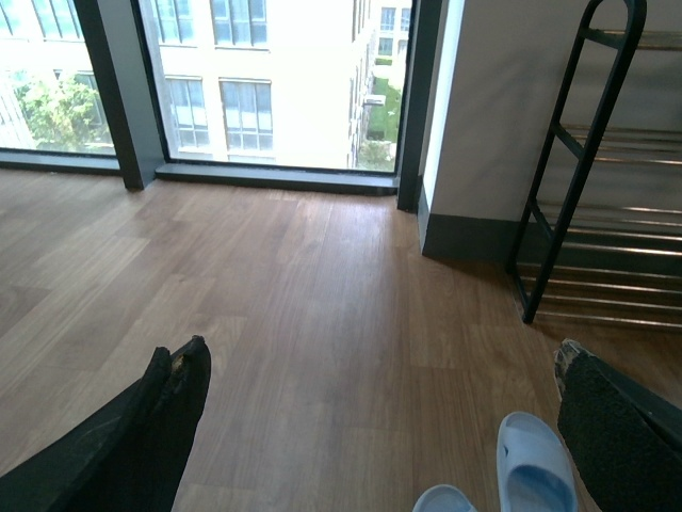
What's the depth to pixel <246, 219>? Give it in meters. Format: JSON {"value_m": 1.143}
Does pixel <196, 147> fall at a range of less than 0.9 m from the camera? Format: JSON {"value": false}
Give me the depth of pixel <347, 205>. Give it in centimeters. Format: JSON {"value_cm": 122.1}
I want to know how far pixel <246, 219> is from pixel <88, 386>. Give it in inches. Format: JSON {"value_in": 23.0}
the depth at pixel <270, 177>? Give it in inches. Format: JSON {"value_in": 52.9}
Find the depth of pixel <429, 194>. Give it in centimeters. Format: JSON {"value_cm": 98.8}
